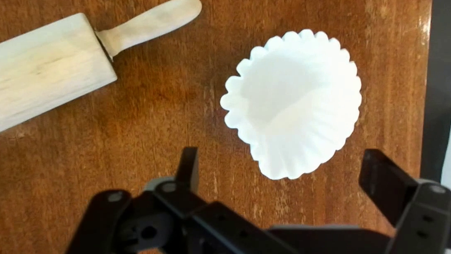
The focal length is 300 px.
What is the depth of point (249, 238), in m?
0.082
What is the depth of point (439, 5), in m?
0.399
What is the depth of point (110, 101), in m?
0.283
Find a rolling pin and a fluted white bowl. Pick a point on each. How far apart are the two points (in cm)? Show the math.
Rolling pin: pixel (33, 73), depth: about 21.0 cm
Fluted white bowl: pixel (293, 104), depth: about 33.3 cm
Gap across the image: about 21.0 cm
Depth gap = 33.3 - 21.0 = 12.3 cm
Total distance = sqrt(gap across the image^2 + depth gap^2) = sqrt(21.0^2 + 12.3^2) = 24.3 cm
